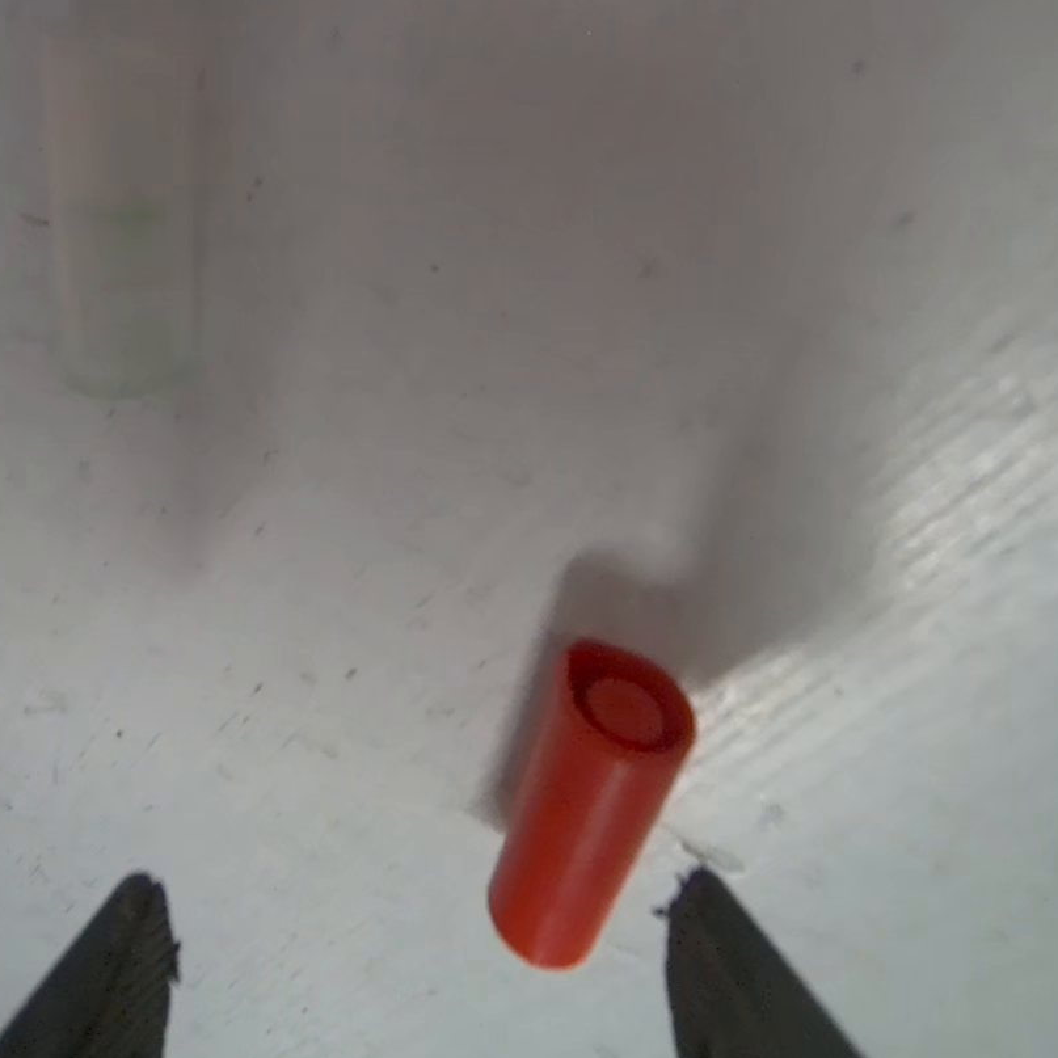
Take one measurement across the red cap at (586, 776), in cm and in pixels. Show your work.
True size ≈ 4.2 cm
Edges: (503, 941), (645, 659)
Size in pixels = √((645 - 503)² + (941 - 659)²) = 316 px
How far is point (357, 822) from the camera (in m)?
0.136
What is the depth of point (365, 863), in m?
0.138
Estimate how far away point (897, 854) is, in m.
0.110
